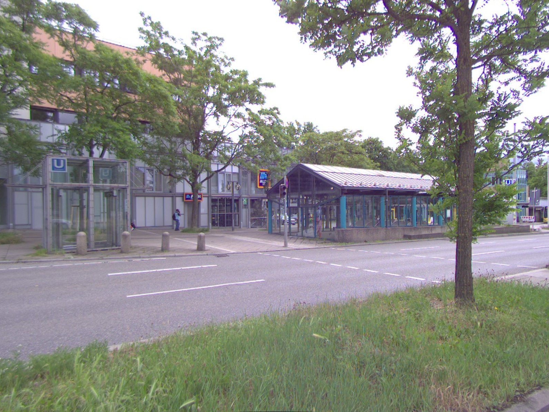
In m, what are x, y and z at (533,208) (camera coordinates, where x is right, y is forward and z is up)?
(49.73, 64.20, -0.57)

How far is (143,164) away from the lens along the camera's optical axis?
28.2m

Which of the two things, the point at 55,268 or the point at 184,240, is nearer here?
the point at 55,268

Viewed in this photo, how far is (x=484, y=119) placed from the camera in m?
4.42

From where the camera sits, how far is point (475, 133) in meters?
4.60

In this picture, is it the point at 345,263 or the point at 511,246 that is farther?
the point at 511,246

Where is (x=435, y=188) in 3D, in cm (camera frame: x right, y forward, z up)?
(227, 473, 23)

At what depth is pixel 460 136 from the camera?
13.8 feet

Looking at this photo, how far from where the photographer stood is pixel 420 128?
4.45 m

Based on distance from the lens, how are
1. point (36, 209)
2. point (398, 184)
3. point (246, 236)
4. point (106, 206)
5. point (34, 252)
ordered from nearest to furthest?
point (34, 252), point (106, 206), point (246, 236), point (398, 184), point (36, 209)

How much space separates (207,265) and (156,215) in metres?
20.6

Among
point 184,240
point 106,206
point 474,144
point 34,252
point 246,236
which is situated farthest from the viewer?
point 246,236

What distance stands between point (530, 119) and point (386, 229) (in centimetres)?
1682

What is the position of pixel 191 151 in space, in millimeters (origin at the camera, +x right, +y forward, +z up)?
(-6214, 25434, 3947)

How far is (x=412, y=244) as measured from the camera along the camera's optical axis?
53.0ft

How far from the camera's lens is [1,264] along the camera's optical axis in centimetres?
1025

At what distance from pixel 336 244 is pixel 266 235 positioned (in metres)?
5.39

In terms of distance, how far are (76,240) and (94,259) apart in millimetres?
1454

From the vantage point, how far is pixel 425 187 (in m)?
4.89

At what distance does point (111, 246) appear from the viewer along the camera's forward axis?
13.4 m

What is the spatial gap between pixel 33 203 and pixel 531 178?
92.5m

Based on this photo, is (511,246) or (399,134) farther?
(511,246)

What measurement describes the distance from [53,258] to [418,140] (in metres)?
11.7
